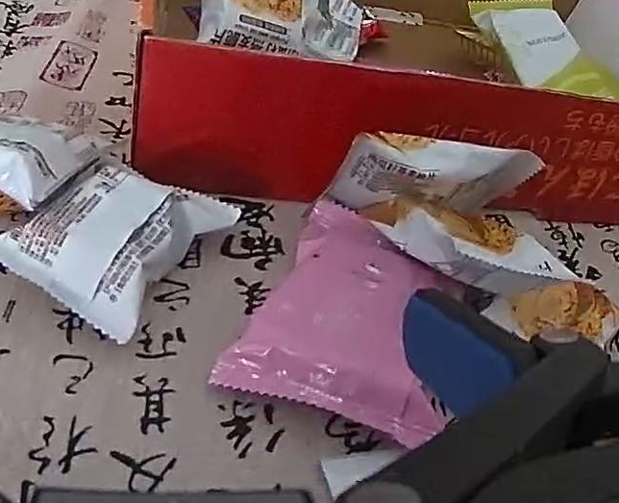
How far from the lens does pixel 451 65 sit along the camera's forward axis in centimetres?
45.1

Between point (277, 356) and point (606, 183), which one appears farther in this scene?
point (606, 183)

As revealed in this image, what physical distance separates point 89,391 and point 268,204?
122 mm

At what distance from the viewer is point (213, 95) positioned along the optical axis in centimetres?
26.5

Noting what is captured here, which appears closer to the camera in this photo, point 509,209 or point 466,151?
point 466,151

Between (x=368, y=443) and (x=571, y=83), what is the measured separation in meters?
0.227

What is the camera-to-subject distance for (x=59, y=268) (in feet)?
0.745

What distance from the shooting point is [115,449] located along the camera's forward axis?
0.659ft

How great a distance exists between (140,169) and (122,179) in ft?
0.127

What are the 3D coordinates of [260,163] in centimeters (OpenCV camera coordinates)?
(-2.0, -3.6, 29.0)

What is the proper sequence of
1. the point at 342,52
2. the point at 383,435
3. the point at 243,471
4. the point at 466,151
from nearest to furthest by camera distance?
the point at 243,471 → the point at 383,435 → the point at 466,151 → the point at 342,52

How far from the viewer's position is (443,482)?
7.1 centimetres

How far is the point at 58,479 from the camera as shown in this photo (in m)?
0.189

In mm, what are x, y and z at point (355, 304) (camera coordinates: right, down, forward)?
(15, 18, 238)

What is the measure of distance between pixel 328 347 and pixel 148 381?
0.187ft

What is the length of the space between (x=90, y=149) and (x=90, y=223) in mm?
41

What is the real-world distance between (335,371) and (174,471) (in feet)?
0.183

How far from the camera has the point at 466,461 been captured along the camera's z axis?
0.244 ft

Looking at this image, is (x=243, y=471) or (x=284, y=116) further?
(x=284, y=116)

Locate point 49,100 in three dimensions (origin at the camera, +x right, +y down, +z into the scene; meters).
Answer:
(-0.125, -0.072, 0.325)

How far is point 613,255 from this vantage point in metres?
0.330

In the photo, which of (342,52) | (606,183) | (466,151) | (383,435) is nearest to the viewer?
(383,435)

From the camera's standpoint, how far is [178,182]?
0.961 feet
